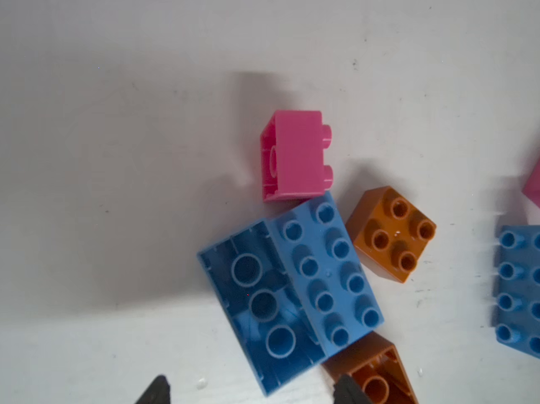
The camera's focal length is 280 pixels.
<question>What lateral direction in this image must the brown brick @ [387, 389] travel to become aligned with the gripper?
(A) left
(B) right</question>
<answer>A</answer>
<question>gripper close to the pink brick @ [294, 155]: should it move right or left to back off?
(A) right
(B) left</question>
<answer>B</answer>
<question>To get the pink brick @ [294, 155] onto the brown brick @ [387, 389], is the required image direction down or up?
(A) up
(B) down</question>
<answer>B</answer>
